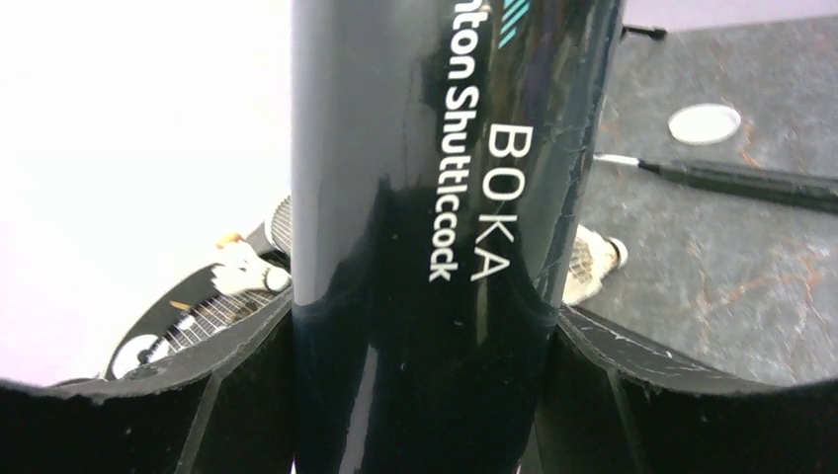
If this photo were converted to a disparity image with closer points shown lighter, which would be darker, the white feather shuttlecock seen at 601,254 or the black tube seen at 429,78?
The white feather shuttlecock
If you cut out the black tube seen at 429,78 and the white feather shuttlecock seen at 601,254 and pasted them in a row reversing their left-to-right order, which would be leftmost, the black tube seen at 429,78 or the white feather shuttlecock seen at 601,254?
The white feather shuttlecock
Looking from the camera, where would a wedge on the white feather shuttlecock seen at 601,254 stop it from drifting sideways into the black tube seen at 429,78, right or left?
Left
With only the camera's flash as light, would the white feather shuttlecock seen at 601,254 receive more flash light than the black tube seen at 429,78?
No
